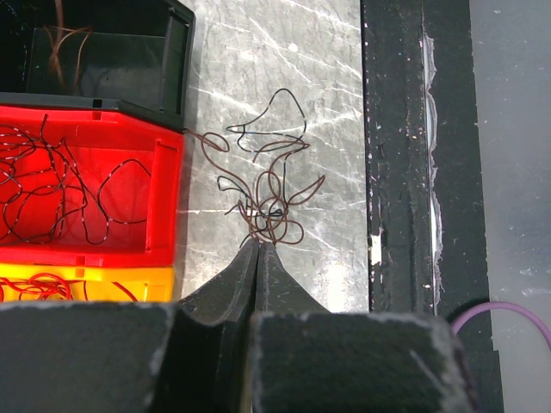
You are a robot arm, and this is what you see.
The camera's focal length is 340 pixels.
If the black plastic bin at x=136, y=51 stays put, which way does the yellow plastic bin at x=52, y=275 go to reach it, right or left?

Right

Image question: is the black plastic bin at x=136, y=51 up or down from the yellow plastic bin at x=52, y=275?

Up

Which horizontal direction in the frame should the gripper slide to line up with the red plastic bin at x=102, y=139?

Left

